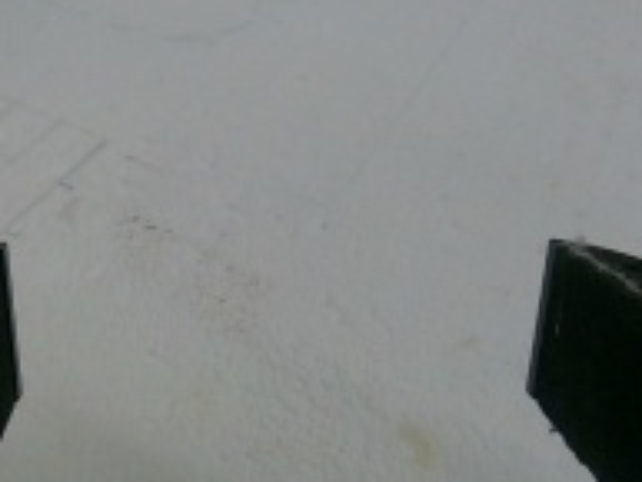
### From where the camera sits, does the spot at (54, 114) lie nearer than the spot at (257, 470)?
No

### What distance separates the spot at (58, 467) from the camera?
15.1 cm.

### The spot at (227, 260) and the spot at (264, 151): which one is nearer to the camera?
That's the spot at (227, 260).

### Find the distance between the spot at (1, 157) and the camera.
Roughly 21.7 cm.

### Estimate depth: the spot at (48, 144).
22.3 cm.

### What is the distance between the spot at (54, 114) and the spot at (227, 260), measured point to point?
Estimated: 8.8 cm.

